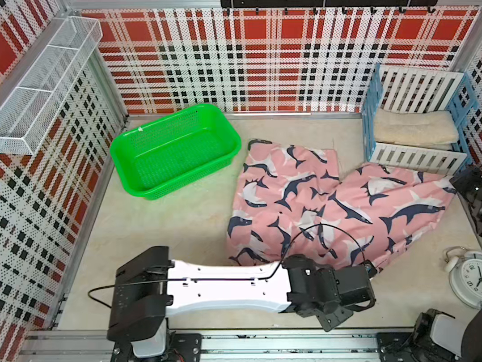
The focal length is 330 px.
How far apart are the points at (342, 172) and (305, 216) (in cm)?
21.7
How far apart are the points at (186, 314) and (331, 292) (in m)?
0.24
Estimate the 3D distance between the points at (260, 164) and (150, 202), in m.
0.36
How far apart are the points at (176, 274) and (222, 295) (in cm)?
6.8
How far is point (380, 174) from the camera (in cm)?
99.9
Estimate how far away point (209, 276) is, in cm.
45.2
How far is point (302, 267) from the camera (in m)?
0.51
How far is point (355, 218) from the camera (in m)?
0.93
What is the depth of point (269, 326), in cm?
78.2
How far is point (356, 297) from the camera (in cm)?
52.8
